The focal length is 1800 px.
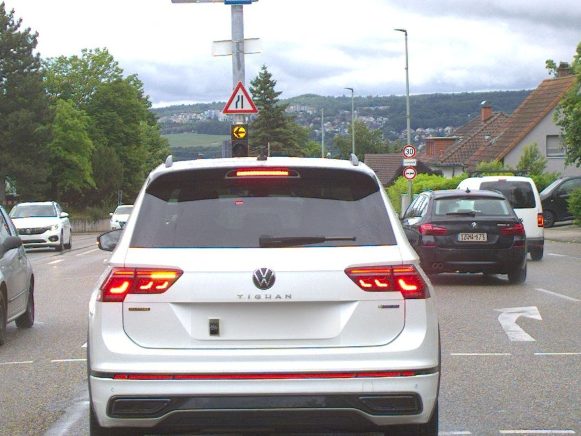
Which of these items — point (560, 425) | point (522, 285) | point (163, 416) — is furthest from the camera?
point (522, 285)

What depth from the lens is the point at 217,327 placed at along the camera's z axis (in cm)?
863

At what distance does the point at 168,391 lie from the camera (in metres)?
8.64

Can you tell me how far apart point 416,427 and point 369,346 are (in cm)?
45

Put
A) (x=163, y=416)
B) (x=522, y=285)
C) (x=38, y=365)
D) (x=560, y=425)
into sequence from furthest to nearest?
(x=522, y=285) → (x=38, y=365) → (x=560, y=425) → (x=163, y=416)

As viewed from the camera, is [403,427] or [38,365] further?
[38,365]

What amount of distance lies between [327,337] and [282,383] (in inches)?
13.0

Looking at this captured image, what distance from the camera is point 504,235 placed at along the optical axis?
26721 millimetres

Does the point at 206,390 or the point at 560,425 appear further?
the point at 560,425

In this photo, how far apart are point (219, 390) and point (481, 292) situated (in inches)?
680

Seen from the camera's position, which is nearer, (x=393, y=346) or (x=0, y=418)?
(x=393, y=346)

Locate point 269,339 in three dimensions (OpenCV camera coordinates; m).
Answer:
(-0.10, 0.58, 8.61)

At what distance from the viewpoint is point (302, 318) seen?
863 centimetres

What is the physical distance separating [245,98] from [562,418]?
29.2m

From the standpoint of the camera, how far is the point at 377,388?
8.63 m

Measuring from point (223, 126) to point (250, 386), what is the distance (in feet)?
106

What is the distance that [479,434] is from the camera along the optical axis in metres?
11.0

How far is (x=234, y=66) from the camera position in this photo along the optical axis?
134 feet

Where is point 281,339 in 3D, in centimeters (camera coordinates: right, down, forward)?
(-4, 58, 861)

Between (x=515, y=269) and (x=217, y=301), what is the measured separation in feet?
61.1

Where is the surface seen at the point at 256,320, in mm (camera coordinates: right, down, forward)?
(-163, 489, 8605)

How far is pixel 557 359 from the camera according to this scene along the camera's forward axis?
1580cm

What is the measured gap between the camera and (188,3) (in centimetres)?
4059
